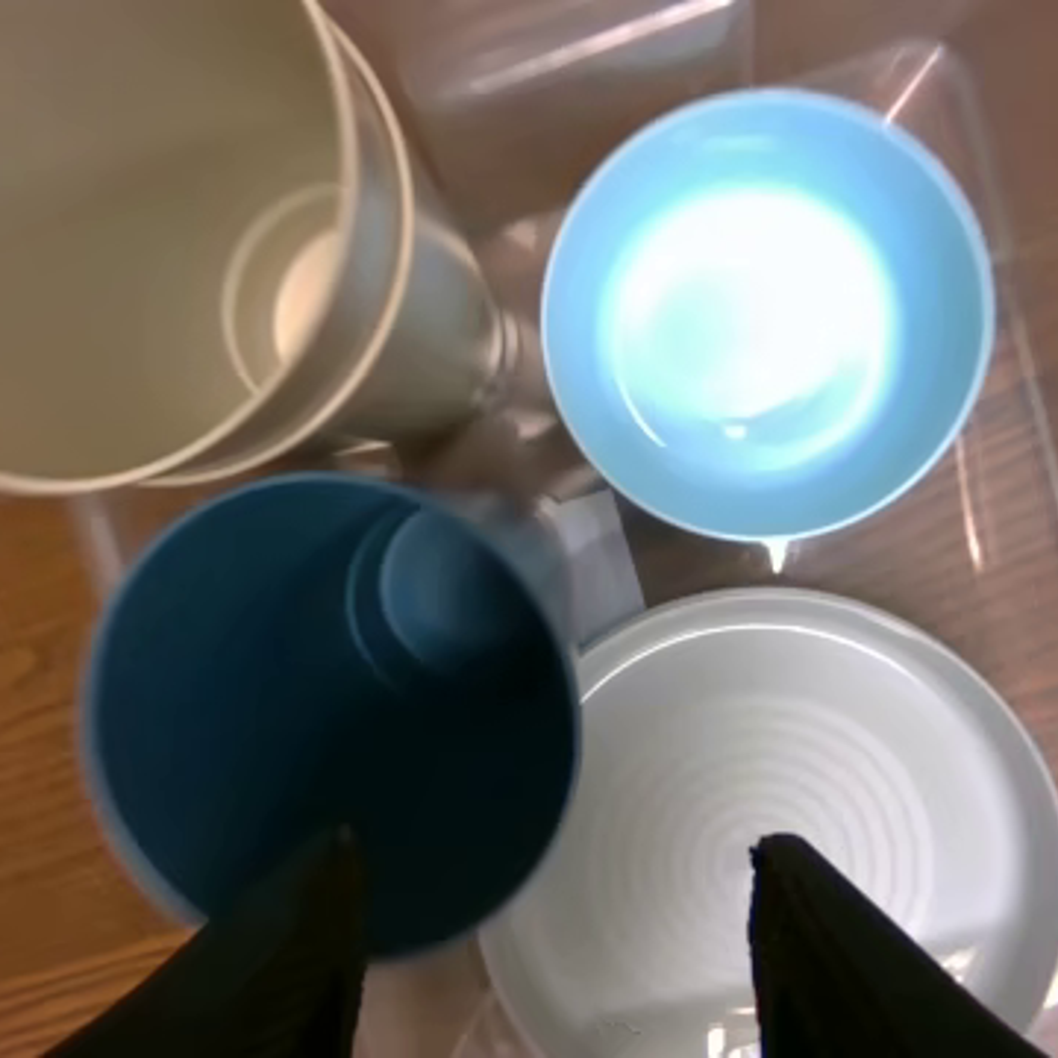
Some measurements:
- Was the camera aimed too far right to have the small light-blue round bowl @ x=768, y=292 centred?
= no
- Which half, top or bottom, does the small light-blue round bowl @ x=768, y=292 occupy after the frame is given a three-quarter turn clockwise?
= top
